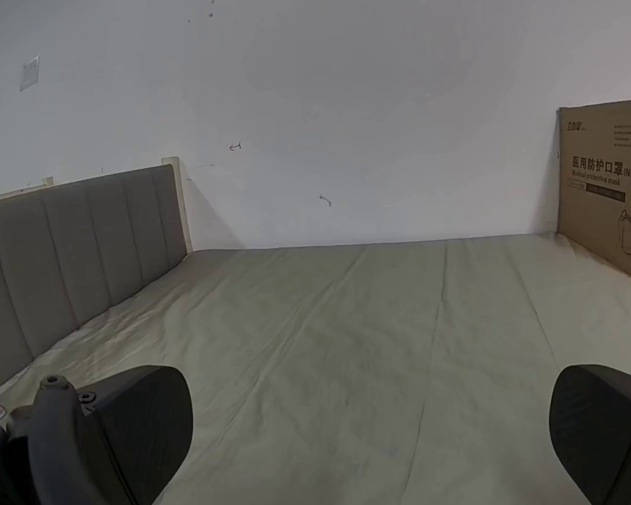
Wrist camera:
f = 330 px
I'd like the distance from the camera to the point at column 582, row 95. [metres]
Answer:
about 0.865 metres
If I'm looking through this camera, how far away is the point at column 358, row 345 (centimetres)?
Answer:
about 59.6 centimetres
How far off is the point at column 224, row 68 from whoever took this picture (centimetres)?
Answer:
about 107.9 centimetres
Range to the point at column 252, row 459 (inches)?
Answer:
about 14.7 inches
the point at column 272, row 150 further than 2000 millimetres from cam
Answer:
nope
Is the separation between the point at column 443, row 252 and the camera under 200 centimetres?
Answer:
yep
